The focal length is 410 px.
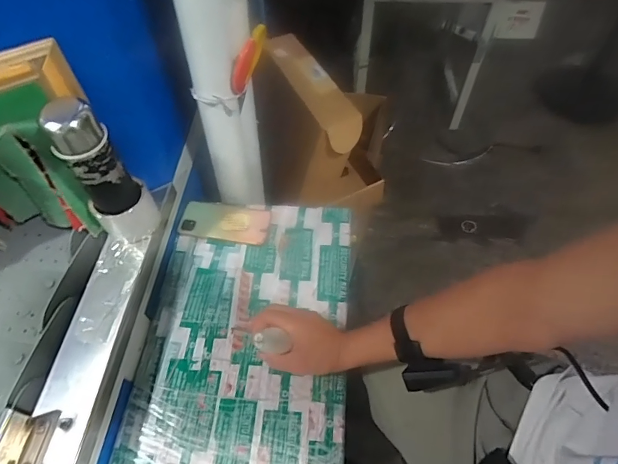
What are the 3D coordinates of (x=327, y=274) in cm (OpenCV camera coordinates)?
(3.1, 7.3, 71.8)

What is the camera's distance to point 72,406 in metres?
0.53

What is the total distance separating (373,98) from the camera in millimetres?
1381

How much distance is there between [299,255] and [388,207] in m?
0.97

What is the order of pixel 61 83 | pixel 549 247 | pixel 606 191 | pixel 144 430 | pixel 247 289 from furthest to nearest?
pixel 606 191, pixel 549 247, pixel 247 289, pixel 144 430, pixel 61 83

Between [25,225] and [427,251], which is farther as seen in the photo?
[427,251]

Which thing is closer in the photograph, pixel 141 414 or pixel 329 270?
pixel 141 414

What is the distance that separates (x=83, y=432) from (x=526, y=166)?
189.8 cm

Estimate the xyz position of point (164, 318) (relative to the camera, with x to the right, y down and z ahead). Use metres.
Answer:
(-0.237, 0.142, 0.677)

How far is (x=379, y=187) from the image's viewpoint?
1.06 meters

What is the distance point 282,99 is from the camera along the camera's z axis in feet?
3.17

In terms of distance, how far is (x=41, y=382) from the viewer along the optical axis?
0.57 metres

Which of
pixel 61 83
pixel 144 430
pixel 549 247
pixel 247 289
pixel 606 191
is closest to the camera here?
pixel 61 83

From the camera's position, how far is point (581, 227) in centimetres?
151.6

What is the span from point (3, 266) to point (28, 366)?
22.5cm

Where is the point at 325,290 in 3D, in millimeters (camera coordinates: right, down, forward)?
(28, 98, 702)

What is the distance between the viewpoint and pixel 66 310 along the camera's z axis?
0.62 m

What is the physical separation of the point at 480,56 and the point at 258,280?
1.41 m

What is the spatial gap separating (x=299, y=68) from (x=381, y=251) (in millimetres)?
810

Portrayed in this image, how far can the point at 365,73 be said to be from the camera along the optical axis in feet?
5.90

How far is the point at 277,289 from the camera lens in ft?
2.30

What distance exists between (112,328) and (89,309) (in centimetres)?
5.0
